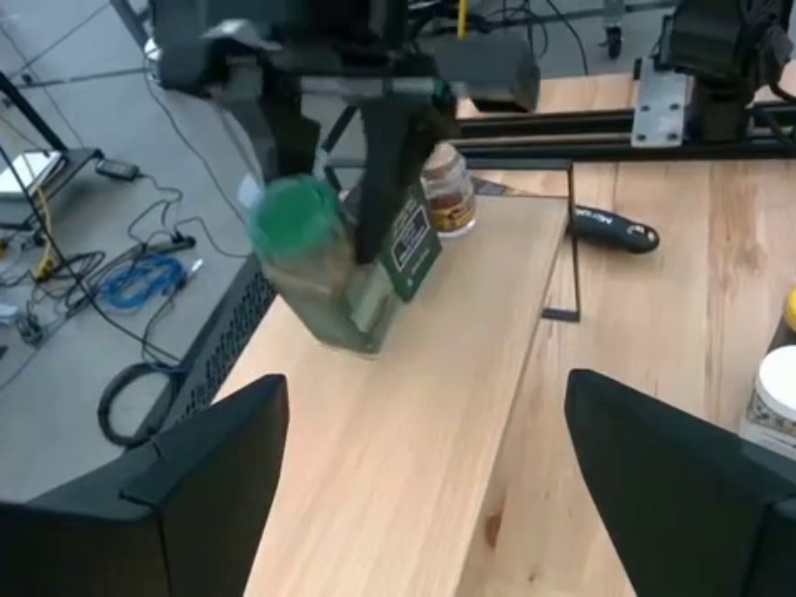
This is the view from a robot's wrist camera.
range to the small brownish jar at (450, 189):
0.38 metres
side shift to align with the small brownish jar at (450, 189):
right by 0.03 metres
